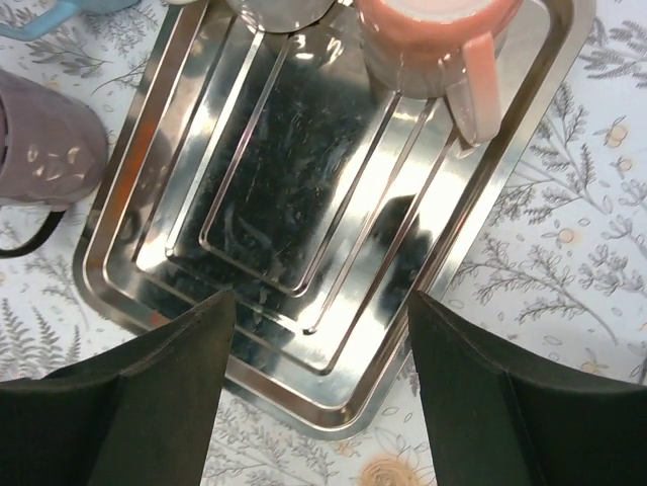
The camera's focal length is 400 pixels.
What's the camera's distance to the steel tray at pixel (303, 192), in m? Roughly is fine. 0.28 m
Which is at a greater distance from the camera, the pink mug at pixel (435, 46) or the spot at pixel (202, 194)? the spot at pixel (202, 194)
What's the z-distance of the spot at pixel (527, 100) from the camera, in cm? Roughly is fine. 25 cm
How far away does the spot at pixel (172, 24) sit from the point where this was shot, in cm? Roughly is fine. 28 cm
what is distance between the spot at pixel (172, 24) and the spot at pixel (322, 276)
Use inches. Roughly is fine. 8 in
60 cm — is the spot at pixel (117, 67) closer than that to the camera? yes
